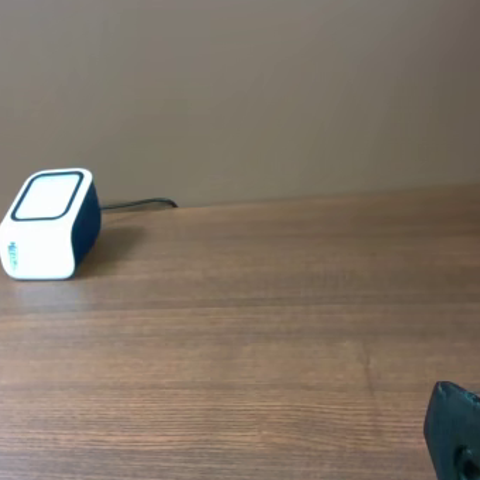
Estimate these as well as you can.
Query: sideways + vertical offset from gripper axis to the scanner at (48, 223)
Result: Left 17 cm; down 12 cm.
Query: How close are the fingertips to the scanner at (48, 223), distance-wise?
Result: Around 43 cm.
